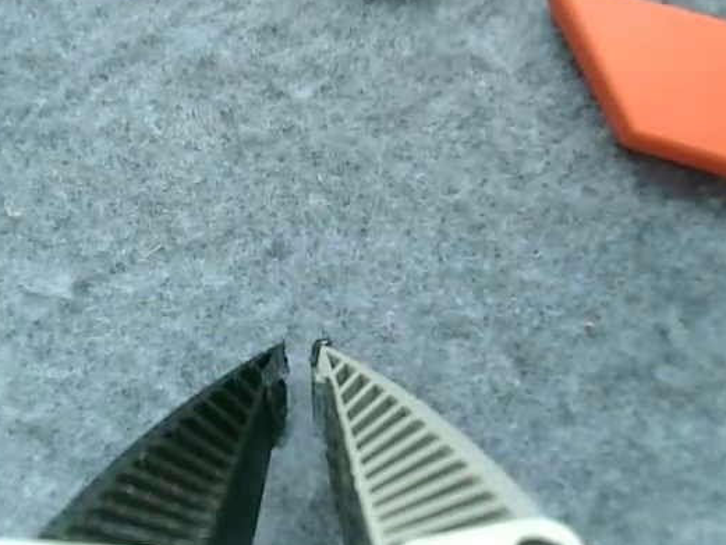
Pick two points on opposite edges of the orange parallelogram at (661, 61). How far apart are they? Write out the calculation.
Actual span ≈ 2.6 cm
Edges: (639, 149), (676, 7)
Span in the image = √((676 − 639)² + (149 − 7)²) = 147 px
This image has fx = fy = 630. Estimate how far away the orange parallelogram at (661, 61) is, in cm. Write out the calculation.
Distance = focal length × actual span ÷ span in the image = 630 × 2.6 ÷ 147 = 11.1 cm
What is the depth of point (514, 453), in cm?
12.3
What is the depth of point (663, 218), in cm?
12.1
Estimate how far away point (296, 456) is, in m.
0.13
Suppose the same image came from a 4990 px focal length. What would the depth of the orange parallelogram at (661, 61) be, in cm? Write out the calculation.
Distance = focal length × actual span ÷ span in the image = 4990 × 2.6 ÷ 147 = 88.3 cm
